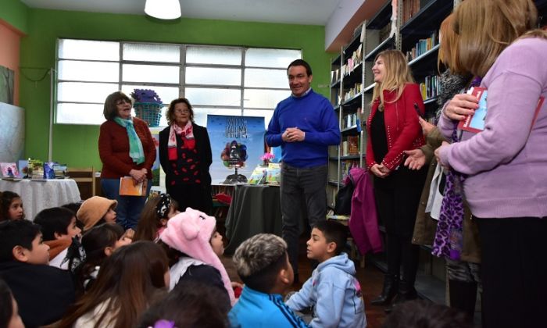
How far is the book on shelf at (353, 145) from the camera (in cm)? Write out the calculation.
Endpoints: (353, 135), (353, 154)
Actual size ~ 22.0 cm
Size in pixels = 154 - 135 = 19 px
Focal length ~ 440 px
Depth = focal length * actual size / size in pixels = 440 * 22.0 / 19 = 509.5 cm
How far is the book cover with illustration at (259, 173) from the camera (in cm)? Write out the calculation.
Endpoints: (248, 179), (266, 179)
Actual size ~ 18.2 cm
Size in pixels = 266 - 248 = 18 px
Depth = focal length * actual size / size in pixels = 440 * 18.2 / 18 = 444.9 cm
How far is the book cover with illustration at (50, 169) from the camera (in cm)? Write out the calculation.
Endpoints: (49, 162), (49, 178)
Actual size ~ 15.8 cm
Size in pixels = 178 - 162 = 16 px
Depth = focal length * actual size / size in pixels = 440 * 15.8 / 16 = 434.5 cm
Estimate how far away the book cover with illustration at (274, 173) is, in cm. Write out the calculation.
Endpoints: (274, 162), (272, 184)
Actual size ~ 22.0 cm
Size in pixels = sqrt((274 - 272)**2 + (184 - 162)**2) = 22 px
Depth = focal length * actual size / size in pixels = 440 * 22.0 / 22 = 440.0 cm
